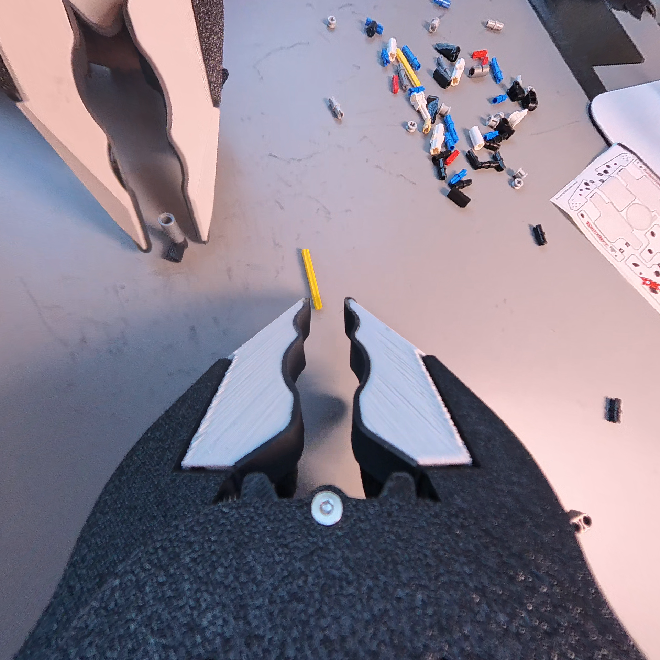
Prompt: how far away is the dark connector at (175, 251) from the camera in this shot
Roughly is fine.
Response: Approximately 16 cm.

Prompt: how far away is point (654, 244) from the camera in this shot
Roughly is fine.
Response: Approximately 23 cm.

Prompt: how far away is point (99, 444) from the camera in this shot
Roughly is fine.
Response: Approximately 13 cm.

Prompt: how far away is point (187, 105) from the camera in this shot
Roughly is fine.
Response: Approximately 13 cm.

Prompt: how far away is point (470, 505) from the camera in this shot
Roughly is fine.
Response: Approximately 6 cm.

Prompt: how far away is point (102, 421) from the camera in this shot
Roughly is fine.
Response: Approximately 13 cm.

